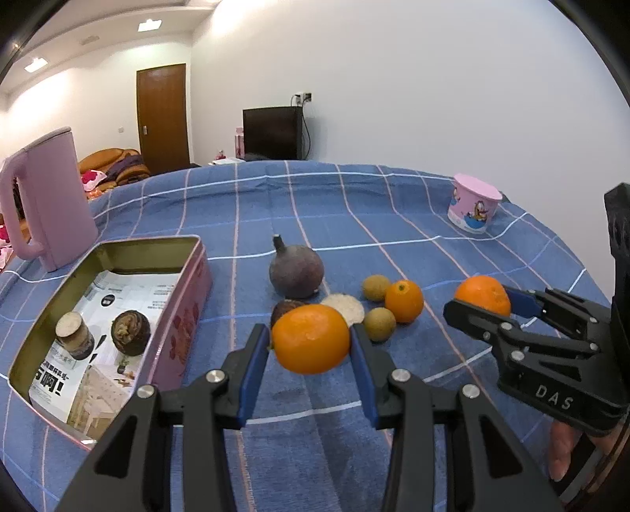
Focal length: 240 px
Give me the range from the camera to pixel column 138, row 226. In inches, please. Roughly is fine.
Close to 13in.
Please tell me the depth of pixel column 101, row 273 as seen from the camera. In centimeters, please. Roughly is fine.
The camera is 21cm from pixel column 101, row 273.
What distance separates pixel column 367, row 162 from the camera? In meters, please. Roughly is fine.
Somewhere near 1.28m.
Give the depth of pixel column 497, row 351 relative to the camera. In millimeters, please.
About 89mm.
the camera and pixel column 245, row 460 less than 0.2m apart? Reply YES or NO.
YES
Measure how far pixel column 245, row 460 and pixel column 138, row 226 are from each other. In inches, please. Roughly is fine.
Roughly 15in.
